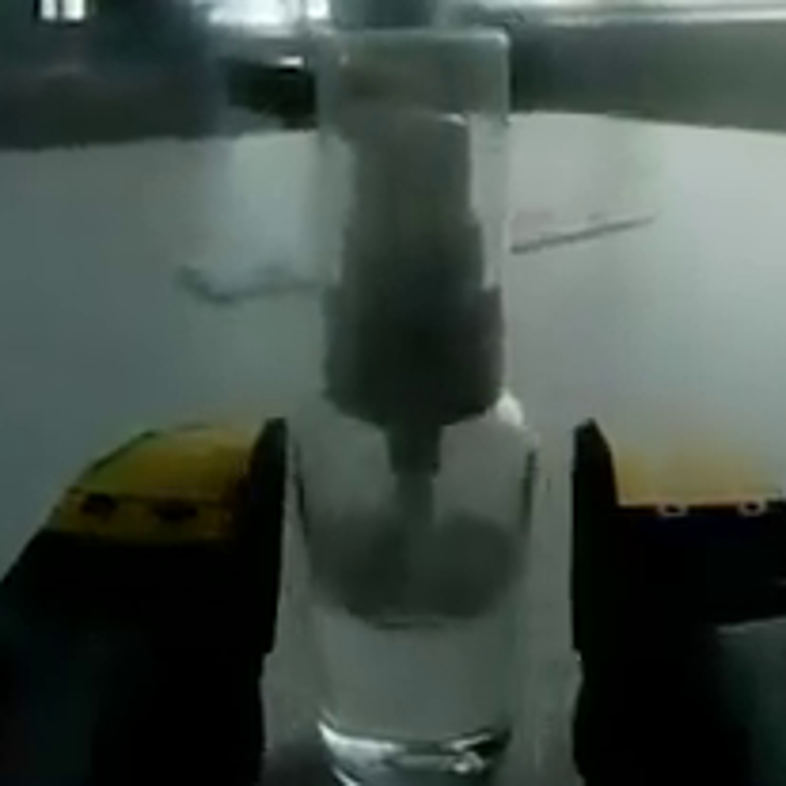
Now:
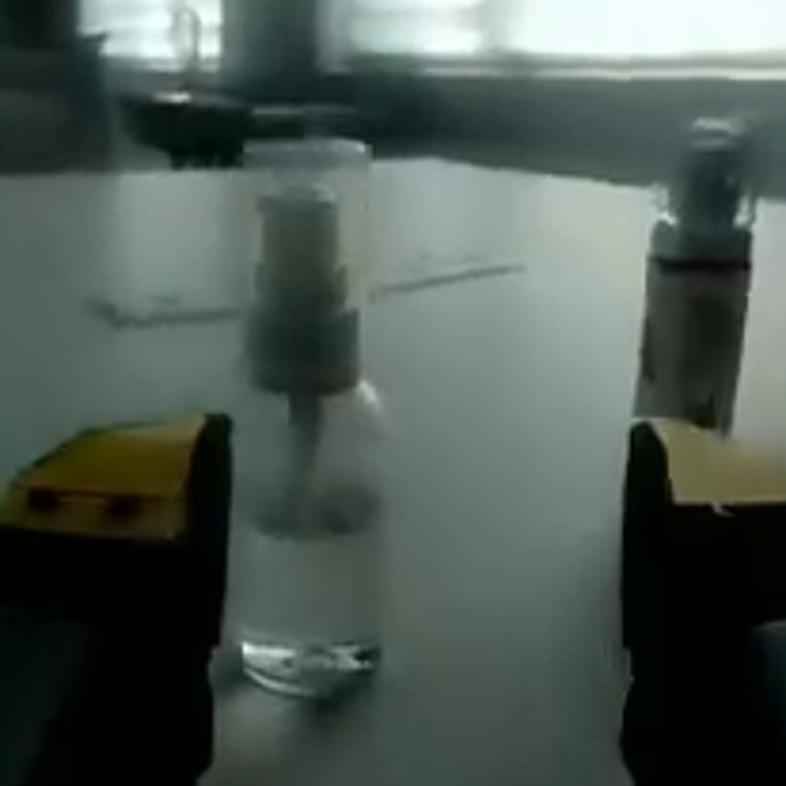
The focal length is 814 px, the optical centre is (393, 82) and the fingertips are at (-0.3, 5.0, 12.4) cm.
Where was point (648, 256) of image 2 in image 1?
out of view
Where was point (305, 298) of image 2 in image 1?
[412, 278]
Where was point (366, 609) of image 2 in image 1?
[491, 688]
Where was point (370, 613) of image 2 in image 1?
[496, 692]
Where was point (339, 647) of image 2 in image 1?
[454, 741]
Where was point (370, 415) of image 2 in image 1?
[506, 440]
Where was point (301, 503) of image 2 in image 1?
[404, 572]
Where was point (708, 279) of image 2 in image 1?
out of view
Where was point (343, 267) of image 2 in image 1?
[476, 227]
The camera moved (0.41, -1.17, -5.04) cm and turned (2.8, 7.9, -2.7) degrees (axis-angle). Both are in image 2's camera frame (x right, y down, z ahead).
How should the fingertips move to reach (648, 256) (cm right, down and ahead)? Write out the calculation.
Match in image 1: out of view, so can't triangulate
Estimated depth ≈ 23.4 cm
Right of the camera ≈ 7.7 cm
Down from the camera ≈ 5.3 cm
Offset = (right, down, depth) − fingertips = (7.7, 5.3, 23.4) − (-0.3, 5.0, 12.4) = (8.0, 0.3, 11.0) cm
Is that point where the fingertips would close? no
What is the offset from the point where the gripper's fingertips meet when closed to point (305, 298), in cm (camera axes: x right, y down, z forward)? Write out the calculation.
Match in image 1: (412, 278)
Lens distortion: too large to triangulate
Estimated depth ≈ 14.4 cm
Right of the camera = (x − centre x) × depth / focal length = (305 − 393) × 14.4 / 814 = -1.6 cm
Down from the camera = (y − centre y) × depth / focal length = (298 − 82) × 14.4 / 814 = 3.8 cm
Offset = (right, down, depth) − fingertips = (-1.6, 3.8, 14.4) − (-0.3, 5.0, 12.4) = (-1.3, -1.2, 2.0) cm
Is that point where the fingertips would close? no
